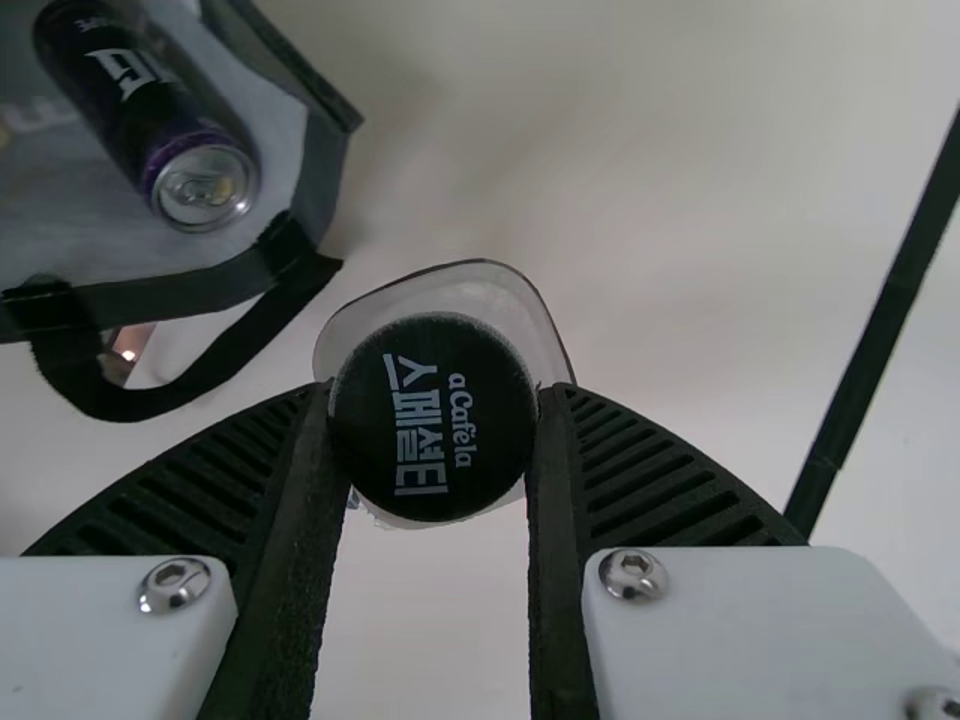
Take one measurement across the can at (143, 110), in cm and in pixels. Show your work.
Physical size ~ 5.3 cm
Endpoints: (105, 146), (178, 79)
Size in pixels = sqrt((178 - 105)**2 + (146 - 79)**2) = 99 px
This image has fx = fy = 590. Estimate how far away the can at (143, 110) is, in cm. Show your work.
Depth = focal length * physical size / size in pixels = 590 * 5.3 / 99 = 31.6 cm
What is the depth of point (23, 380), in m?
0.369
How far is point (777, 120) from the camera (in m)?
0.342
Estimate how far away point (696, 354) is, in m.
0.333
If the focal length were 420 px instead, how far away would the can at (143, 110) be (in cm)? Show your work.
Depth = focal length * physical size / size in pixels = 420 * 5.3 / 99 = 22.5 cm
